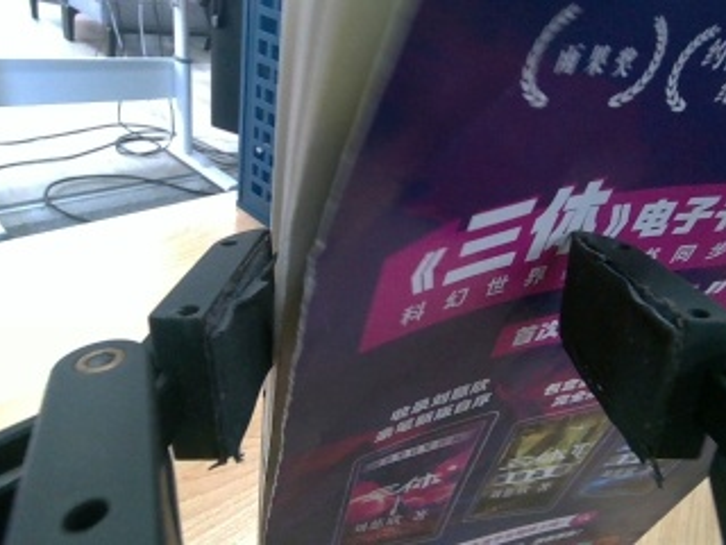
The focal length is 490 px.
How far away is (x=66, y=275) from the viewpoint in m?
0.371

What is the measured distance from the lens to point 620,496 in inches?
7.81

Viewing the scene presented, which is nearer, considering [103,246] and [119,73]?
[103,246]

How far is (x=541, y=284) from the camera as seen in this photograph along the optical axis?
4.00 inches

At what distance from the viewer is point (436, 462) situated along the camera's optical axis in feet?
0.478

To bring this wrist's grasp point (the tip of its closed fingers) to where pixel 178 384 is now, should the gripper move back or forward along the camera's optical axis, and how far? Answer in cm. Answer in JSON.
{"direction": "back", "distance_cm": 3.2}

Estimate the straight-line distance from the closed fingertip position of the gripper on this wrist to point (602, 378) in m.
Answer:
0.045

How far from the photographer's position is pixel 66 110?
7.152 feet

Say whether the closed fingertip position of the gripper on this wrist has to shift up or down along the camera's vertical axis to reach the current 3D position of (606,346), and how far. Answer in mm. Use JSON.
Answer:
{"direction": "down", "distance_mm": 18}

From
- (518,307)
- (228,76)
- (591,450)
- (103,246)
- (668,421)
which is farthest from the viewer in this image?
(228,76)

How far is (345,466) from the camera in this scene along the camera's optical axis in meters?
0.128

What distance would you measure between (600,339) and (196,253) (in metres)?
0.382

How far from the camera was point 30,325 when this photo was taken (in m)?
0.325

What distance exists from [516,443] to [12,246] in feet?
1.319

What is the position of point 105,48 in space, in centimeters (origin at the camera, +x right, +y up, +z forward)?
(-142.4, 124.1, 279.8)

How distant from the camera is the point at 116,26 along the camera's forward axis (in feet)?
8.873

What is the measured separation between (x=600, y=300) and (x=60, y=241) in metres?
0.429

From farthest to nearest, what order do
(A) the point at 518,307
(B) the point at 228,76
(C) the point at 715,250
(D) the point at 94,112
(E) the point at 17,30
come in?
(E) the point at 17,30, (D) the point at 94,112, (B) the point at 228,76, (C) the point at 715,250, (A) the point at 518,307

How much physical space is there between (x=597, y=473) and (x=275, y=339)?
5.85 inches

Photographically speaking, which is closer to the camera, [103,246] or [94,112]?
[103,246]

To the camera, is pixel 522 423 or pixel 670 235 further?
pixel 522 423

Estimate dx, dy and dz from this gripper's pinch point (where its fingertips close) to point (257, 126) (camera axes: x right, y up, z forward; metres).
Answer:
(-0.104, 0.127, 0.339)

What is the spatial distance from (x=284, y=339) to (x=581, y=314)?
57mm

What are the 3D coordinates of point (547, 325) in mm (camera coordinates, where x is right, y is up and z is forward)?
(43, -12, 113)

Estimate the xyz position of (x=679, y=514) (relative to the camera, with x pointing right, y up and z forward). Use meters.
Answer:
(0.185, -0.141, 0.275)

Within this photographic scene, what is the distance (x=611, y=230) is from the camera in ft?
0.355

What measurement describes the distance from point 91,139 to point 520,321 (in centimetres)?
225.9
